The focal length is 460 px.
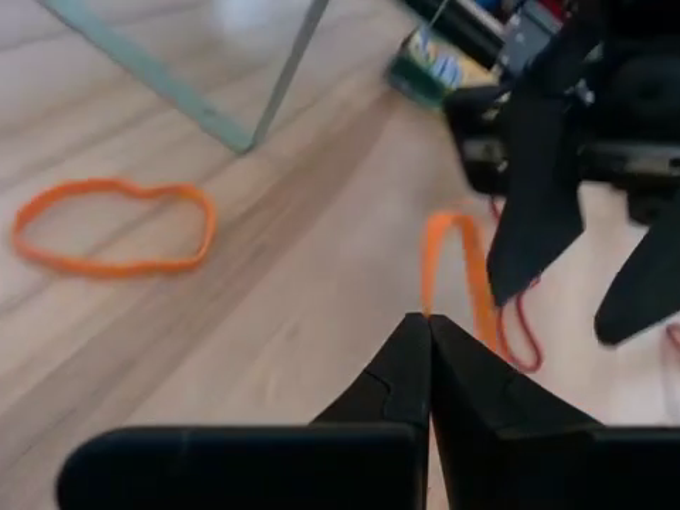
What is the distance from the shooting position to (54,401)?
14.1 cm

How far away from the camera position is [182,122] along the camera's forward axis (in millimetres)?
229

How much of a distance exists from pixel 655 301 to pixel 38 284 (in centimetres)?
18.6

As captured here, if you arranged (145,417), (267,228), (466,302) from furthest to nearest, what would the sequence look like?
1. (466,302)
2. (267,228)
3. (145,417)

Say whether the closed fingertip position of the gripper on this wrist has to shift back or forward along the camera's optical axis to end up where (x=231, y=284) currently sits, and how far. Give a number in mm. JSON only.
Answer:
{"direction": "forward", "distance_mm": 81}

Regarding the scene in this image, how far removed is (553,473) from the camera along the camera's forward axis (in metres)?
0.04

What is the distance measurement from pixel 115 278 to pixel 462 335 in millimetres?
131

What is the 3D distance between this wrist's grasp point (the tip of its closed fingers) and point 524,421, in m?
0.05

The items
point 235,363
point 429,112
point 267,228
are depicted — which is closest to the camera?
point 235,363

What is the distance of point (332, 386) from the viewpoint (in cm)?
18.2

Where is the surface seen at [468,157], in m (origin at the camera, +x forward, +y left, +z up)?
(0.222, -0.064, 0.048)

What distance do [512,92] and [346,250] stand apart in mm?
104

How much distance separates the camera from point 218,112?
244 millimetres

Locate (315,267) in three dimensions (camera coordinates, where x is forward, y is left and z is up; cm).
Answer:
(21.3, 1.1, -0.6)

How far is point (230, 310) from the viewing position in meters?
0.18

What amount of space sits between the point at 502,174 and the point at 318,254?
3.86 inches

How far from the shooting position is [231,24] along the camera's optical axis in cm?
29.9

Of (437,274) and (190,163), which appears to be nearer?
(190,163)

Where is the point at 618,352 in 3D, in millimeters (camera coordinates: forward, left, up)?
(285, -184, -64)

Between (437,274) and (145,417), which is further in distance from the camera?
(437,274)

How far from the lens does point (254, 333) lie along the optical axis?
180 mm

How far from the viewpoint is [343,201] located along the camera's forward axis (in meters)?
0.25

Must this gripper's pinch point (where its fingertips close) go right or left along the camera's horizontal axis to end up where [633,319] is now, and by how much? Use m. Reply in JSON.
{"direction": "right", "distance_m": 0.056}

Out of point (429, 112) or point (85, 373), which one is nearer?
point (85, 373)

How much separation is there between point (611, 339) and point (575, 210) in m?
0.08

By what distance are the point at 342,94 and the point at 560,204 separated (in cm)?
19.1

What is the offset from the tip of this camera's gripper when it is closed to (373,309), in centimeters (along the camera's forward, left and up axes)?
(10.6, 0.5, -0.5)
